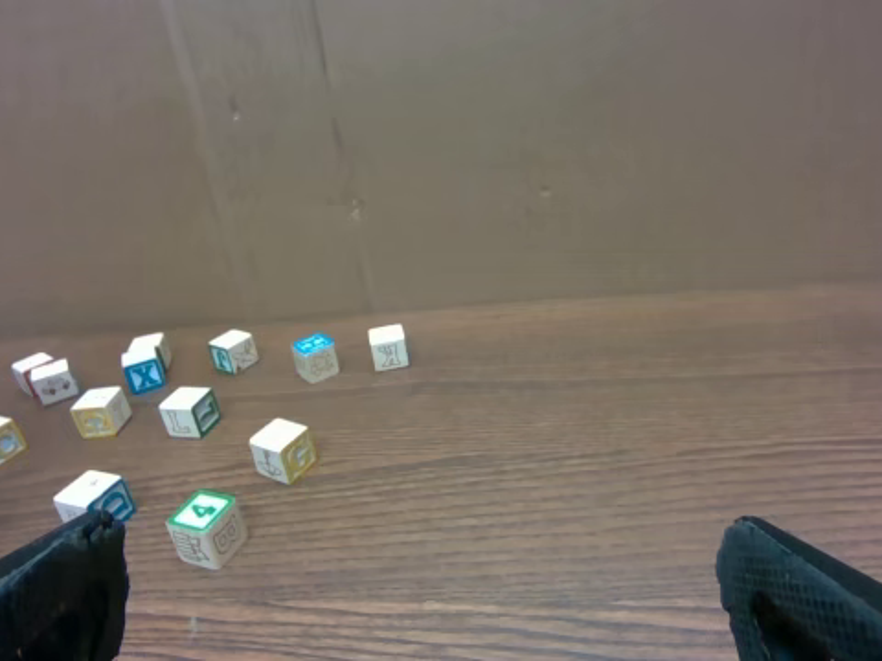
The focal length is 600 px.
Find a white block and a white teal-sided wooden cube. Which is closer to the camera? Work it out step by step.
White block: at (283, 450), depth ~ 39.4 cm
White teal-sided wooden cube: at (206, 524), depth ~ 33.5 cm
Depths: 33.5 < 39.4
Closer to the camera: white teal-sided wooden cube
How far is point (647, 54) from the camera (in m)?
0.52
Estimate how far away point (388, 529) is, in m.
0.35
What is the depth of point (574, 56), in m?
0.53
